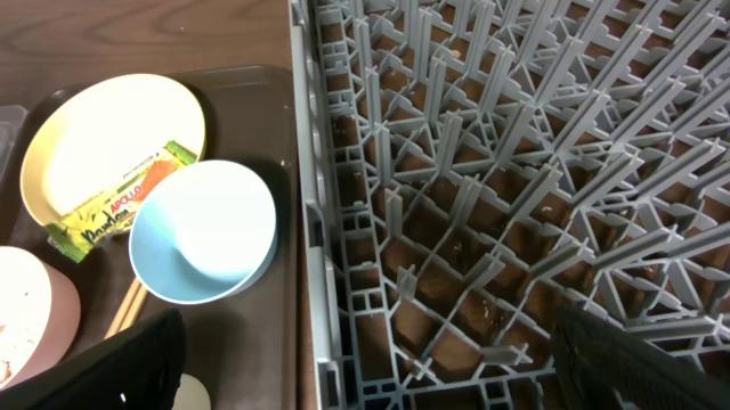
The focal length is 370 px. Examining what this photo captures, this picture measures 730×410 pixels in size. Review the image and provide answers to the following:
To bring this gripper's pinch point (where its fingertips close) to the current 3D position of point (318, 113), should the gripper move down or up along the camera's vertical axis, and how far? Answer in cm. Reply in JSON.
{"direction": "up", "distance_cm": 10.9}

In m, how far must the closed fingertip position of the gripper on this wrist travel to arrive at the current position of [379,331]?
0.20

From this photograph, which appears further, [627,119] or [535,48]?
[535,48]

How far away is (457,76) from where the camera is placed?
0.38 metres

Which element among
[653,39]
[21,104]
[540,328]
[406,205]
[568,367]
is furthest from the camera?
[21,104]

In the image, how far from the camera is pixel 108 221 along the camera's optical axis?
32.3 centimetres

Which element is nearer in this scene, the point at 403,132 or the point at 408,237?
the point at 408,237

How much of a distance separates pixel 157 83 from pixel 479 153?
1.105 ft

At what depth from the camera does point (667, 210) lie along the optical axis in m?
0.30

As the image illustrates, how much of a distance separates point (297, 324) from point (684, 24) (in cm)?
47.6

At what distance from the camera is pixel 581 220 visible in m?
0.30

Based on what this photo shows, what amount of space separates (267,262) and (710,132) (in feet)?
1.30

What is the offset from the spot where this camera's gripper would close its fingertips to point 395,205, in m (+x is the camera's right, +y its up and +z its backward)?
(0.024, 0.033, -0.165)

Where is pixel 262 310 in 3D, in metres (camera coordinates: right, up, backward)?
(-0.082, -0.089, -0.307)

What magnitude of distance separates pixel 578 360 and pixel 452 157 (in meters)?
0.24

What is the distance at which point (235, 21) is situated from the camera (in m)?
0.45

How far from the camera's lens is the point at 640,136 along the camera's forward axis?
32.9cm

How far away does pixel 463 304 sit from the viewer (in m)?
0.29

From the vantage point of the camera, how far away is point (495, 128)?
1.142ft

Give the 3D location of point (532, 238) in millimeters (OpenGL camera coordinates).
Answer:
(142, -29, -307)

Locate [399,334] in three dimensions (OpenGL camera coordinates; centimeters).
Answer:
(3.0, -10.3, -29.0)

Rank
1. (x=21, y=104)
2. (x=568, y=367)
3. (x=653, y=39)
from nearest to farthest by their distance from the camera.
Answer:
(x=568, y=367)
(x=653, y=39)
(x=21, y=104)

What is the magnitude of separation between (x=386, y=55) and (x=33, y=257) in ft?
1.18

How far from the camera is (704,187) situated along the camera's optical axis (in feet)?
0.98

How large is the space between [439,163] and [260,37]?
0.27m

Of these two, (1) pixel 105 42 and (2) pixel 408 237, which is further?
(1) pixel 105 42

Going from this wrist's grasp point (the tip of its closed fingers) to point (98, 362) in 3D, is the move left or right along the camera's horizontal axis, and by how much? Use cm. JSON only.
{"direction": "left", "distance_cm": 4.7}
